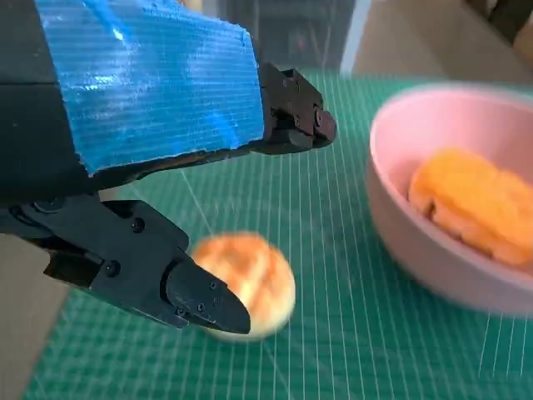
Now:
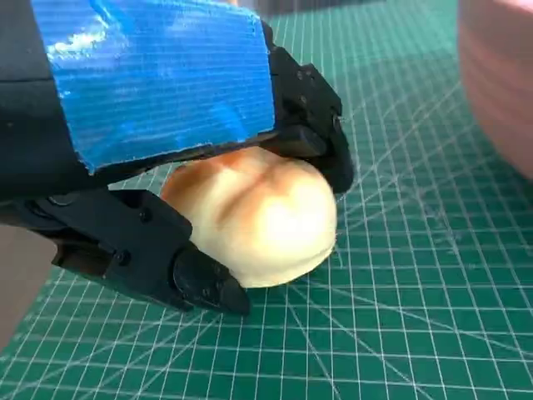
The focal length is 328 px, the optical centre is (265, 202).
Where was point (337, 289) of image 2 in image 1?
hidden
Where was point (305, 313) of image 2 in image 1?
hidden
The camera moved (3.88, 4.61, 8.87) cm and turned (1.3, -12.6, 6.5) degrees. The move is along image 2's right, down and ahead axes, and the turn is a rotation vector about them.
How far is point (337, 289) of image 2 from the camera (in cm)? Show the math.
Match in image 1: hidden, so can't triangulate
Estimated depth ≈ 14.3 cm
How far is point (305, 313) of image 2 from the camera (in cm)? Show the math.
Match in image 1: hidden, so can't triangulate
Estimated depth ≈ 13.8 cm
